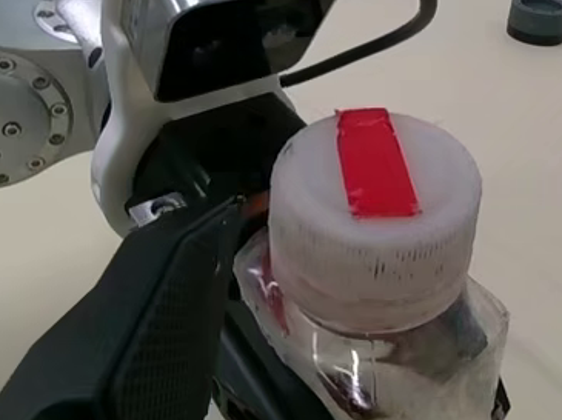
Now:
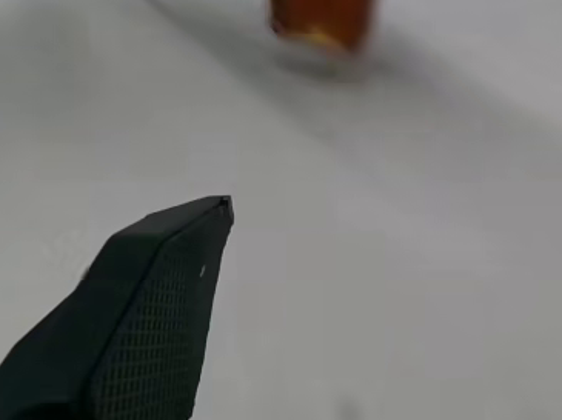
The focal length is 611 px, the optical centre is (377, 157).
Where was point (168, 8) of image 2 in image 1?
hidden
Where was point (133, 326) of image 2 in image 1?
on the gripper
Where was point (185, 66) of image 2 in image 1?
hidden
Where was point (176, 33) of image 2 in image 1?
hidden
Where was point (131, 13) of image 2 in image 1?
hidden
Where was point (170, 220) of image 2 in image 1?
on the gripper
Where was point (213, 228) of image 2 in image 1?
on the gripper
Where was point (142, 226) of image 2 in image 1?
on the gripper
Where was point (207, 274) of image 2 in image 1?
on the gripper
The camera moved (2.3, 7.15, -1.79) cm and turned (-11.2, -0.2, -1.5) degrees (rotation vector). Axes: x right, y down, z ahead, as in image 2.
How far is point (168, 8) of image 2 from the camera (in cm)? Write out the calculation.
Same point in image 1: hidden, so can't triangulate
Depth ≈ 33.9 cm
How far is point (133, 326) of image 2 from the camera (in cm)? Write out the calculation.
Same point in image 1: it moves with the camera, so can't triangulate
Depth ≈ 6.4 cm
